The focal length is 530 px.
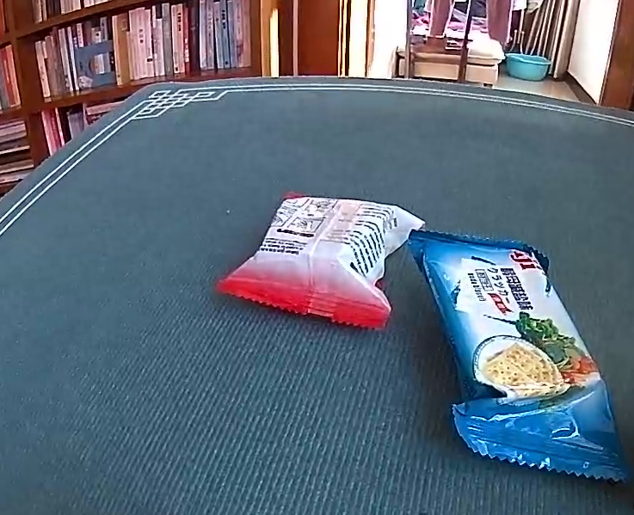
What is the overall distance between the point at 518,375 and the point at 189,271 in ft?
0.507

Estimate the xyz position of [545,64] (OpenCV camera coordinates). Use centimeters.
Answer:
(157.2, -153.3, 353.1)

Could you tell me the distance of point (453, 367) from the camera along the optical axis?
0.581 feet

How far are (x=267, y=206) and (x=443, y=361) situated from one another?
0.140 m

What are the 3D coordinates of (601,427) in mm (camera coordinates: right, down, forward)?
(84, 48, 134)

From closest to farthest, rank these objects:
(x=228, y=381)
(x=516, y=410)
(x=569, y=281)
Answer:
(x=516, y=410)
(x=228, y=381)
(x=569, y=281)

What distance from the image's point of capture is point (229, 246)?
25.4 centimetres

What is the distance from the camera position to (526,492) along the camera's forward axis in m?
0.133

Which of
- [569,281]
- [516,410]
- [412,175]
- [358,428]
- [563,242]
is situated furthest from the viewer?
[412,175]

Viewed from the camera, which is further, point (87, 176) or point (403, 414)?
point (87, 176)

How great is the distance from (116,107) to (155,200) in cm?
23.8

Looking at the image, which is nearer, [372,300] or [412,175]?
[372,300]

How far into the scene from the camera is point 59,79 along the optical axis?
1438 millimetres

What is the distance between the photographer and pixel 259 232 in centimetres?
26.2

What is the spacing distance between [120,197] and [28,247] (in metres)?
0.064

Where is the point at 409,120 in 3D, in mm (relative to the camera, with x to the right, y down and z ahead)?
(62, -101, 376)

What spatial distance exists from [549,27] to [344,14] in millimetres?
3063

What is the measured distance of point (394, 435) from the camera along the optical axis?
0.512ft

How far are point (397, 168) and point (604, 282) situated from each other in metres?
0.142

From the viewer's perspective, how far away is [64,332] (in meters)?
0.216

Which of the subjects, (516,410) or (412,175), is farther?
(412,175)

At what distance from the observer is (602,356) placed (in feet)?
0.578

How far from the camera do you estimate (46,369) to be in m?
0.198
